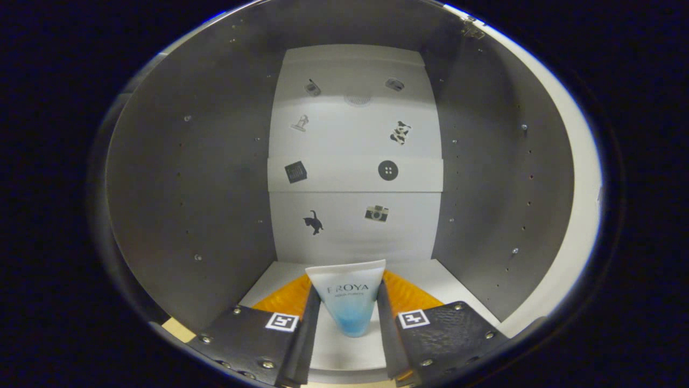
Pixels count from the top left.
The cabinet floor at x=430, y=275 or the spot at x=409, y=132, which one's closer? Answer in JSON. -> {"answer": "cabinet floor at x=430, y=275"}
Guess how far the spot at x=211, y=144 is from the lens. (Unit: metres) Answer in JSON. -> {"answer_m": 0.152}
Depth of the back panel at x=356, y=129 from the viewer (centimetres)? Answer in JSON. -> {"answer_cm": 31.4}
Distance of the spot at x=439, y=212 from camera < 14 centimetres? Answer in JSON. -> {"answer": false}
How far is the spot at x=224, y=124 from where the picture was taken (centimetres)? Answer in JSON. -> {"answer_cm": 16.8}
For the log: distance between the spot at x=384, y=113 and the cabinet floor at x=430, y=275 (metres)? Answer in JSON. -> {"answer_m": 0.364}
